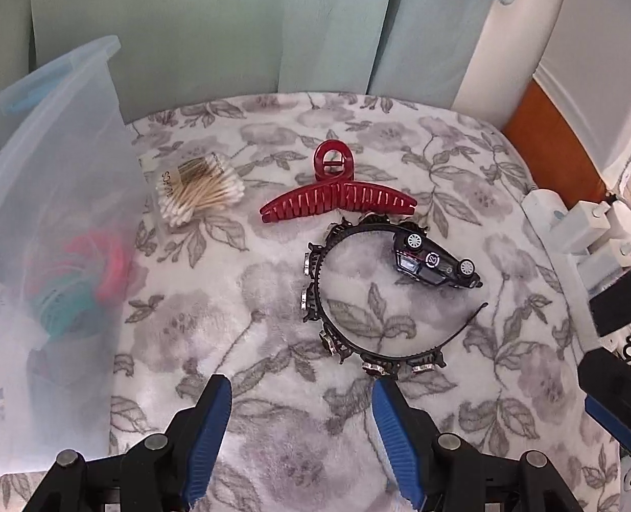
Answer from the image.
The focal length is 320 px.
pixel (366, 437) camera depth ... 0.172 metres
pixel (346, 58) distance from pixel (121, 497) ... 0.395 metres
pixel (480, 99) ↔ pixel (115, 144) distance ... 0.459 metres
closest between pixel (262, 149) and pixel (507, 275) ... pixel (507, 275)
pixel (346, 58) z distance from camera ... 0.307 metres
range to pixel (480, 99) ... 0.374 metres
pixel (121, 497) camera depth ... 0.043 metres
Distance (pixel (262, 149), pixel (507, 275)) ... 0.268 metres
